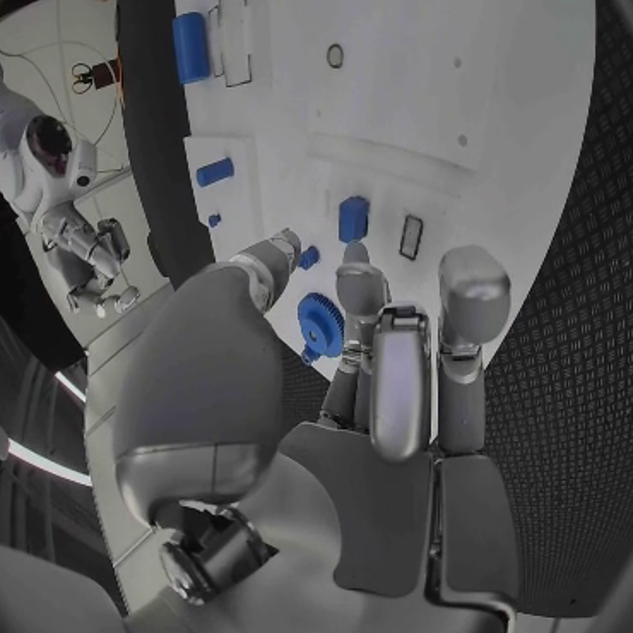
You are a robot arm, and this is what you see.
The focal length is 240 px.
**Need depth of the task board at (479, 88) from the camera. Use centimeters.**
6.7 cm

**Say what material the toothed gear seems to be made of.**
Blue plastic

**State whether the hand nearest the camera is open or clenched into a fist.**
The hand is open, with its thumb and fingers apart.

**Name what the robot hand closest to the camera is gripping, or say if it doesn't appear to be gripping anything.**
Nothing, as far as can be seen

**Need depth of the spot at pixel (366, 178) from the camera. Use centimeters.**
12.9 cm

